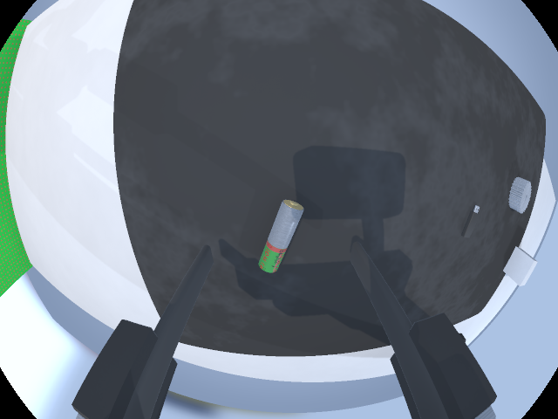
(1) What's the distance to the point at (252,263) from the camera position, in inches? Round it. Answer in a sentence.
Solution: From the viewpoint of this photo, the point at (252,263) is 6 in away.
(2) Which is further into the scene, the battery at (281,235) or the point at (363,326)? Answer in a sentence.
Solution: Comparing how far the battery at (281,235) and the point at (363,326) are from the camera, the farther is the point at (363,326).
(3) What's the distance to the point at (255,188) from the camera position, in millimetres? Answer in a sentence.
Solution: The camera is separated from the point at (255,188) by 125 mm.
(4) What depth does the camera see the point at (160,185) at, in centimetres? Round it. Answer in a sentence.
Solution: From the viewpoint of this photo, the point at (160,185) is 12 cm away.
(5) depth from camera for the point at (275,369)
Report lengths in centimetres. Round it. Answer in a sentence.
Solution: The z-distance from the camera to the point at (275,369) is 22 cm.
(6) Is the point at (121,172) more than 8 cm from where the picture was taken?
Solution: yes
